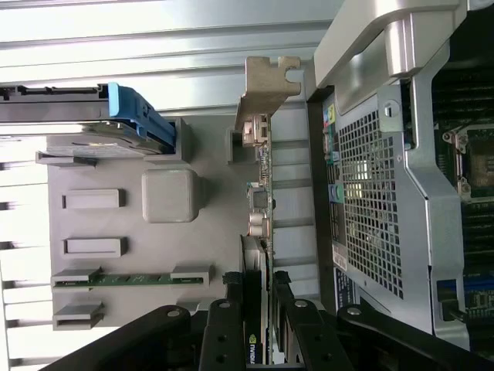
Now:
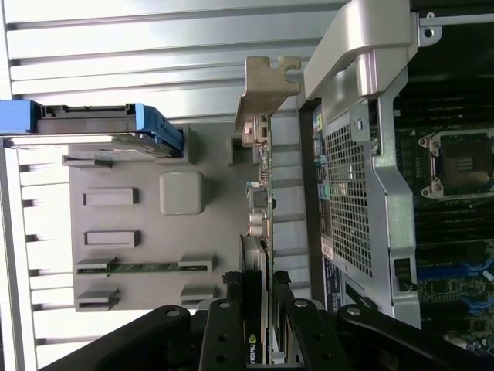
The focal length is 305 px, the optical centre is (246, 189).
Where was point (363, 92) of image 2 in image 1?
[396, 70]
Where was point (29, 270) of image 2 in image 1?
[3, 282]
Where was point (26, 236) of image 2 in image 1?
[1, 242]
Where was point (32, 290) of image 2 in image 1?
[5, 304]
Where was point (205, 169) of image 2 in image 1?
[201, 168]
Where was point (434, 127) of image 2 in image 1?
[460, 120]
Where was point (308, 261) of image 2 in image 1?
[317, 271]
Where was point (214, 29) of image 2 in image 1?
[211, 11]
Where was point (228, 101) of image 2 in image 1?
[229, 91]
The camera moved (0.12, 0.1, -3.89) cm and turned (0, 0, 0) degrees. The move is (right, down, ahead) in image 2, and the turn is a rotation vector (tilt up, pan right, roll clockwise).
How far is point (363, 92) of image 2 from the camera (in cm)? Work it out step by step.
Same point in image 1: (396, 70)
Lens distortion: small
Without the rotation = (396, 70) rotated by (0, 0, 0) degrees = (396, 70)
Disparity in x = 396 - 363 = 33 px
Pixels from centre = 396 - 246 = 150 px
Depth = (focal length * move right - pixels from centre * move ahead) / disparity = (305 * 0.12 - 150 * (-3.89)) / 33 = (36.6 - (-583.5)) / 33 = 620.1 / 33 = 18.8 cm
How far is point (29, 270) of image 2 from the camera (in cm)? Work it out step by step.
Same point in image 1: (3, 282)
Lens distortion: small
Without the rotation = (3, 282) rotated by (0, 0, 0) degrees = (3, 282)
Disparity in x = 3 - 29 = -26 px
Pixels from centre = 3 - 246 = -243 px
Depth = (focal length * move right - pixels from centre * move ahead) / disparity = (305 * 0.12 - (-243) * (-3.89)) / (-26) = (36.6 - 945.27) / (-26) = -908.67 / (-26) = 34.9 cm
